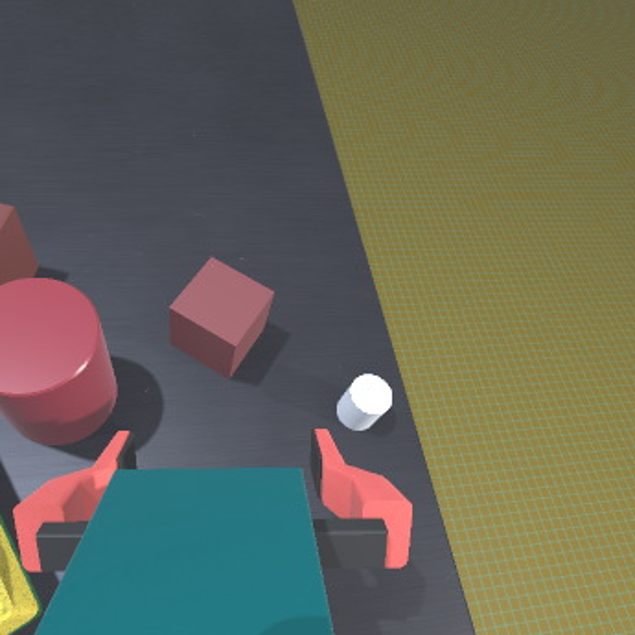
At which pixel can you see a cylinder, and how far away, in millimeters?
[39,359], 152 millimeters

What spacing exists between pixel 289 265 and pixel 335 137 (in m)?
1.280

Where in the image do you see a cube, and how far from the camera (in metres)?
(219,317), 0.203 metres

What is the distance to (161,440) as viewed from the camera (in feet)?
0.663

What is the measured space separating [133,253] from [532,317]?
1182 millimetres

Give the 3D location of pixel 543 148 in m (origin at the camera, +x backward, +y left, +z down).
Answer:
(-1.639, -0.664, -0.501)

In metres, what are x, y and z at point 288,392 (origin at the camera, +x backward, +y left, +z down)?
(-0.229, 0.015, 0.036)

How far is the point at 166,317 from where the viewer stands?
23.4 cm

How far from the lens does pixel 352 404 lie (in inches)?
8.37

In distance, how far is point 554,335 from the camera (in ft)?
4.112

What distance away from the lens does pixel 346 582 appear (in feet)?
0.632

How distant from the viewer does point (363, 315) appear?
10.33 inches

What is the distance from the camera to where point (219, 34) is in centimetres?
36.3

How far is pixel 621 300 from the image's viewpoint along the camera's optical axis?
4.483 feet
